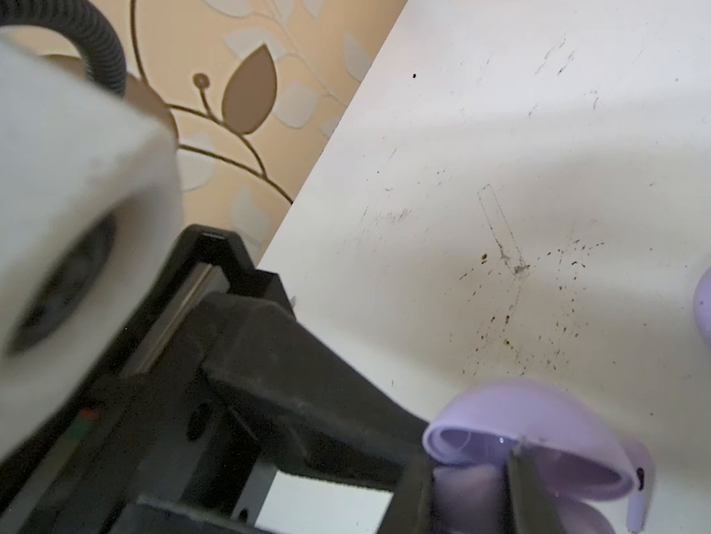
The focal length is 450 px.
Of the two, point column 166, row 243 and point column 325, row 270, the one nearest the camera is point column 166, row 243.
Of the two, point column 705, row 399 and point column 187, row 247, the farther is point column 705, row 399.
The camera is separated from point column 628, row 3 by 30.6 cm.
Straight-line distance, point column 463, row 50 to point column 705, row 399: 38.9 cm.
